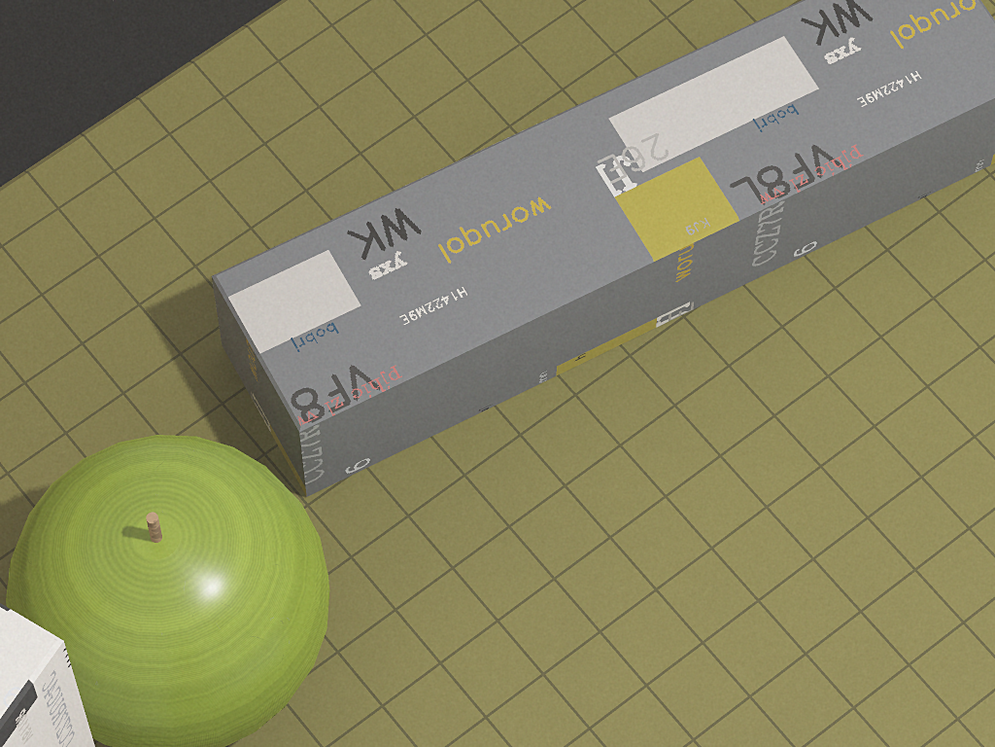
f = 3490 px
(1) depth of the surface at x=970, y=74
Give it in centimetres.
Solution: 80.4
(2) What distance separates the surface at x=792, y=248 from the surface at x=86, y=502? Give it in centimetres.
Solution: 18.6
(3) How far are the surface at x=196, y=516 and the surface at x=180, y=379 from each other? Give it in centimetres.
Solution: 8.9
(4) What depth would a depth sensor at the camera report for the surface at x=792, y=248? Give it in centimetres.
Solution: 81.7
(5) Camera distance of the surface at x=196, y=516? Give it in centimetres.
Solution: 72.7
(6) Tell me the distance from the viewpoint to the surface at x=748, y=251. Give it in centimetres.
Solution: 80.6
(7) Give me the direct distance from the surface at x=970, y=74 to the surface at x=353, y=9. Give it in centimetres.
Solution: 15.4
